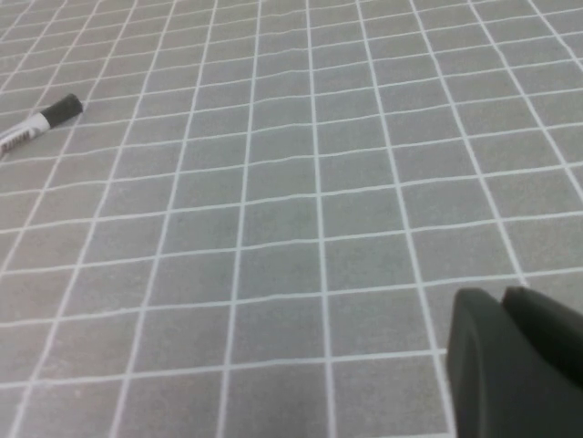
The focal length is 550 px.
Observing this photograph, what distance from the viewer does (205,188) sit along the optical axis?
0.359 metres

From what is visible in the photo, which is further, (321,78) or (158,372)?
(321,78)

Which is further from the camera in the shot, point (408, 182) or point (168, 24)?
point (168, 24)

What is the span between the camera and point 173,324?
0.925ft

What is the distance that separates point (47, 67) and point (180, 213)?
29.1 cm

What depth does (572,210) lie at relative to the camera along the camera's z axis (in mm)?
292

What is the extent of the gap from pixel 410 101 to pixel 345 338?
0.202 meters

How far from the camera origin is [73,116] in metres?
0.456

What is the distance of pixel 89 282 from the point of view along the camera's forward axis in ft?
1.033

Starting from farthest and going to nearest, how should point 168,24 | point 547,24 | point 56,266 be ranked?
1. point 168,24
2. point 547,24
3. point 56,266

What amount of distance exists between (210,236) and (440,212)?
132 mm

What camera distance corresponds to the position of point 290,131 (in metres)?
0.390

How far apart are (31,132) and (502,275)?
1.194 feet

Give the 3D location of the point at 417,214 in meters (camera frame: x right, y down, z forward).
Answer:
(0.075, -0.006, 0.309)

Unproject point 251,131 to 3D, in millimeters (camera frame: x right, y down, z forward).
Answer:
(-23, -68, 398)

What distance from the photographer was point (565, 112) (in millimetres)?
353

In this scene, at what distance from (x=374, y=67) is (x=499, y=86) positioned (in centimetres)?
9.5

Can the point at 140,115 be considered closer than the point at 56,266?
No

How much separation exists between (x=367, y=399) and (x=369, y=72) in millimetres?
275

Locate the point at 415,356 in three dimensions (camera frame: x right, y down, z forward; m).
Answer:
(0.059, 0.058, 0.246)

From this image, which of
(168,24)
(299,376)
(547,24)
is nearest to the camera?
(299,376)

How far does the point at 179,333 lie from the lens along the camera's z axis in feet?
0.909

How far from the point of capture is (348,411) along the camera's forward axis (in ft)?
0.763
